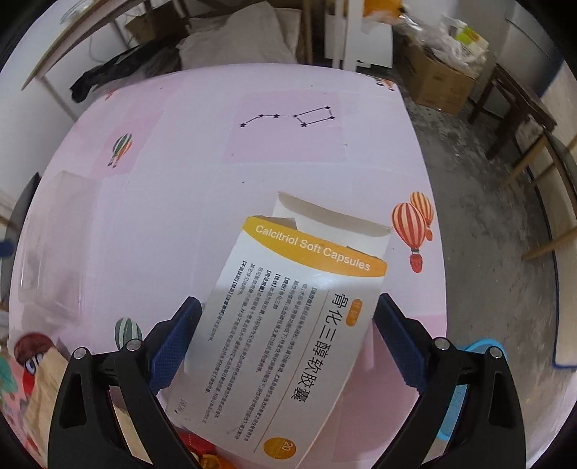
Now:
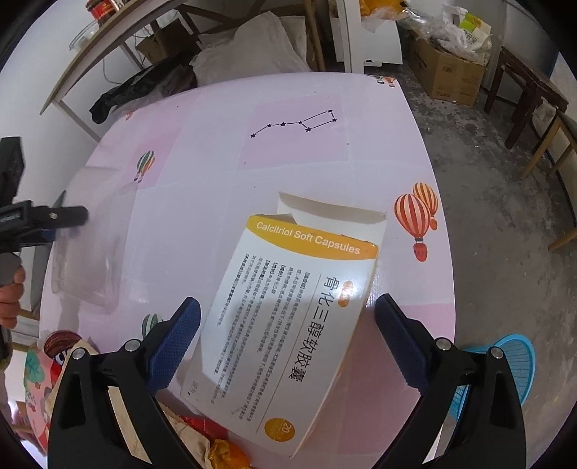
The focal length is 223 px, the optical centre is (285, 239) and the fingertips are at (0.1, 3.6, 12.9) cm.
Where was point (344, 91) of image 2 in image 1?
[343, 89]
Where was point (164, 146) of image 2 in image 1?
[144, 130]
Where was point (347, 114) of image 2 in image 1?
[346, 113]
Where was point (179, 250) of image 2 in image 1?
[155, 249]
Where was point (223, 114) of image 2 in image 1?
[209, 100]
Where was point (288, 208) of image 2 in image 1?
[287, 210]
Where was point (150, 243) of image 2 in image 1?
[123, 239]
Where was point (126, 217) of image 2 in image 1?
[98, 207]
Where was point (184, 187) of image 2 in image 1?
[162, 176]
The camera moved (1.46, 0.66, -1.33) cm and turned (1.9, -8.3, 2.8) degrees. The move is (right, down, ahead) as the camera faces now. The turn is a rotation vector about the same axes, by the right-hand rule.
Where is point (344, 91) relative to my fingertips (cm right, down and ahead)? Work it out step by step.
Match in image 1: (343, 89)
Lens distortion: too large to triangulate
Depth ≈ 19.4 cm
Right of the camera ≈ 6.3 cm
Down from the camera ≈ -15.8 cm
From the fingertips = (right, down, depth) - fingertips = (6.3, -15.8, 19.4) - (0.1, 3.6, 12.9) = (6.2, -19.4, 6.5) cm
Between the fingers? no
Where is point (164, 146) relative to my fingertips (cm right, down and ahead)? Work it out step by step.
Match in image 1: (144, 130)
Lens distortion: too large to triangulate
Depth ≈ 23.4 cm
Right of the camera ≈ -15.4 cm
Down from the camera ≈ -11.8 cm
From the fingertips = (right, down, depth) - fingertips = (-15.4, -11.8, 23.4) - (0.1, 3.6, 12.9) = (-15.5, -15.4, 10.5) cm
Between the fingers? no
